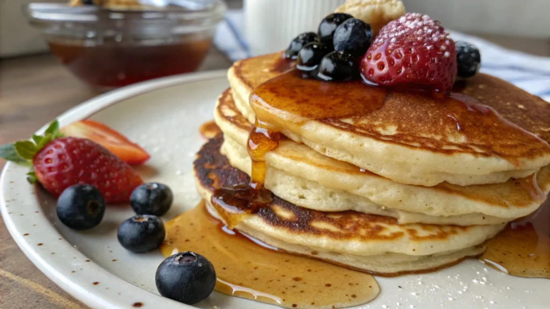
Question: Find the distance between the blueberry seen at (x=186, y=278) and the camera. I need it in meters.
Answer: about 0.171 m

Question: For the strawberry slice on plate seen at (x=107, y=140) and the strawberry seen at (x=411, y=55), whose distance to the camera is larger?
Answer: the strawberry slice on plate

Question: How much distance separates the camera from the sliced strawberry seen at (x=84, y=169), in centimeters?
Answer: about 21.7 cm

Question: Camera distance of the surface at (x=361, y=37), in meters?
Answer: about 0.206 m

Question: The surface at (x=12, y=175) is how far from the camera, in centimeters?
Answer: about 21.2 cm

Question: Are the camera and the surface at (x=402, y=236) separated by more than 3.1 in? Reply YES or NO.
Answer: YES

